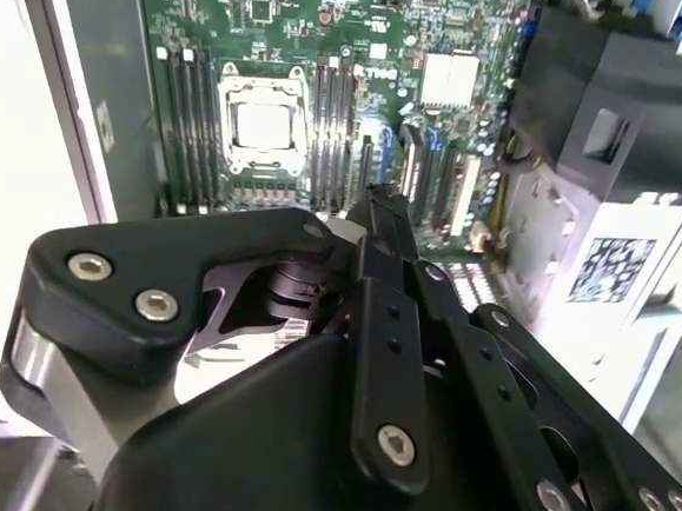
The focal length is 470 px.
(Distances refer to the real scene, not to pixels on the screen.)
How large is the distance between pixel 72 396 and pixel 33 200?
48.8 cm

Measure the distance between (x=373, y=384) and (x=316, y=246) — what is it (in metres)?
0.044

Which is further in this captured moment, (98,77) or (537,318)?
(537,318)

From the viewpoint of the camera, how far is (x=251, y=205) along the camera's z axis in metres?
0.465

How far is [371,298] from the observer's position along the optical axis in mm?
94

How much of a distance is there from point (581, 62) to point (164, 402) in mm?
331

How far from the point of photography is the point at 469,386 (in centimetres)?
8.5

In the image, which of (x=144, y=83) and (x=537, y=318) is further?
(x=537, y=318)

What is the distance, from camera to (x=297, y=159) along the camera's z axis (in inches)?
17.11

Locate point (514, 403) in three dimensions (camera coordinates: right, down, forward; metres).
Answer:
(0.031, 0.027, 0.084)

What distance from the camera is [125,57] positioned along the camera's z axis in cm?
32.9

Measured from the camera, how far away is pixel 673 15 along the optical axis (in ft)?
0.818

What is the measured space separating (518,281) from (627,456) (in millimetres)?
363

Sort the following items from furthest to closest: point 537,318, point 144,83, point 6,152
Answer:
point 6,152
point 537,318
point 144,83

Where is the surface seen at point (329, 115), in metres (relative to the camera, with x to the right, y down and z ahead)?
(-0.010, -0.124, 0.411)

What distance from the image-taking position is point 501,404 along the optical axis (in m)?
0.082

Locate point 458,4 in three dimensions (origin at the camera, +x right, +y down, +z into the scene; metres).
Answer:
(0.094, -0.201, 0.365)

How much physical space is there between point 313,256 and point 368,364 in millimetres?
38

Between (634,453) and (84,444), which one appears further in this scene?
(634,453)

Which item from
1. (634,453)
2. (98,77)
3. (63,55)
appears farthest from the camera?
(98,77)

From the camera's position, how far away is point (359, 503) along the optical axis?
0.061 metres

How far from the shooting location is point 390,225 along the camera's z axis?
14.2 cm

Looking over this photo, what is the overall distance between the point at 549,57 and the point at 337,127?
0.589ft
